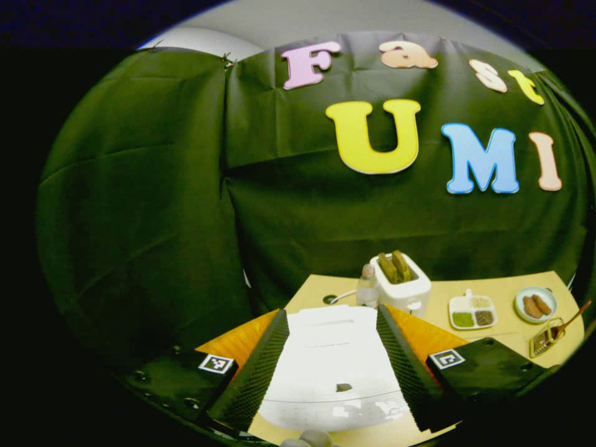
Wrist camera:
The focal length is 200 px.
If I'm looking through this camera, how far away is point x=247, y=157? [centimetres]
82.1 centimetres
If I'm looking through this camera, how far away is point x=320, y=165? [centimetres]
72.0 centimetres
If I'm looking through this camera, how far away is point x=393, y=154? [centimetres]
60.8 centimetres
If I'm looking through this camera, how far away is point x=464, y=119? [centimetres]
44.1 centimetres
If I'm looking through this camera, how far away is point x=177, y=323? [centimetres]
62.0 centimetres
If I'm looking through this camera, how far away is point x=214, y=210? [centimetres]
84.7 centimetres
